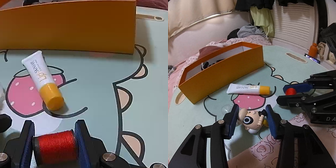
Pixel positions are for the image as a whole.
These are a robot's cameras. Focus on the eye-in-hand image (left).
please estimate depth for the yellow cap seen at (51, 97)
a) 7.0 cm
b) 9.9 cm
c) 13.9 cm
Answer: c
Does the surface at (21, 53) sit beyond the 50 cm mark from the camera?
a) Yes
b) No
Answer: b
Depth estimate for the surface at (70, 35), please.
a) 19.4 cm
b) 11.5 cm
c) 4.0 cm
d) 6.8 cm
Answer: a
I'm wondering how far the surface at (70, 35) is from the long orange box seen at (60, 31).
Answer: 1.4 cm
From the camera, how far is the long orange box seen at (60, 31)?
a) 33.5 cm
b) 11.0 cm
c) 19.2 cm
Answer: c
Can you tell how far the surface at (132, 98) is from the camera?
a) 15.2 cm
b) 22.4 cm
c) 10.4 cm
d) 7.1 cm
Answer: a
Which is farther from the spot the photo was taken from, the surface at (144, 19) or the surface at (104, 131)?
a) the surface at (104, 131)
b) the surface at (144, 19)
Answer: b
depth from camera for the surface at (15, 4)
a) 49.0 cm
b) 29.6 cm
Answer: b
